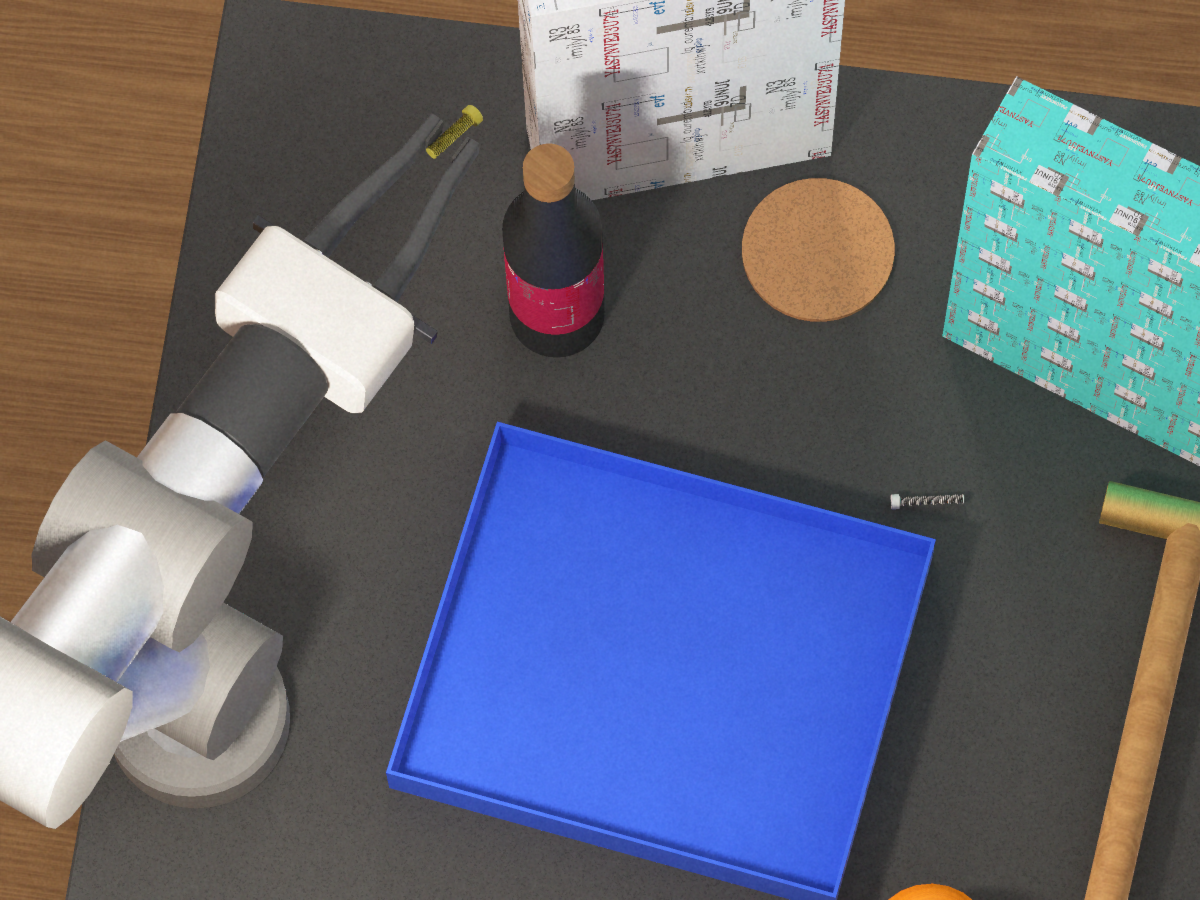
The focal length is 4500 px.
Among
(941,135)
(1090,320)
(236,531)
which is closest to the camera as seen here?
(236,531)

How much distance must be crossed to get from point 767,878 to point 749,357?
1.134ft

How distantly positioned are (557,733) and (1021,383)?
36.7cm

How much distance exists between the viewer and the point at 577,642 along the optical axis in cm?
275.5

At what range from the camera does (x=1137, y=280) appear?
258.9 centimetres

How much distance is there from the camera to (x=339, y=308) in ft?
8.312

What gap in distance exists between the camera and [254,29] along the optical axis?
9.516ft

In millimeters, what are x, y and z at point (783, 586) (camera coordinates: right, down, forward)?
(113, 84, 2766)

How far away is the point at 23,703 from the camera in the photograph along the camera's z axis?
7.650 ft

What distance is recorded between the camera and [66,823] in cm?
341.1

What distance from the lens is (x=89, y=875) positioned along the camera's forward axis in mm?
2712

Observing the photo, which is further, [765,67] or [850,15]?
[850,15]

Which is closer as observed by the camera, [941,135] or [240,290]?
[240,290]

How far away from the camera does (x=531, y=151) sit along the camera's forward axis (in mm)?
2618

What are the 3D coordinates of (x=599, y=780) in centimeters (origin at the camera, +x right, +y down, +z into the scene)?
(0.0, 20.0, 272.5)

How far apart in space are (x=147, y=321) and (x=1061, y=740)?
107.1cm

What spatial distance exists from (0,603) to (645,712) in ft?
2.891

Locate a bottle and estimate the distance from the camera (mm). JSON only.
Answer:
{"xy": [553, 258], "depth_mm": 2680}
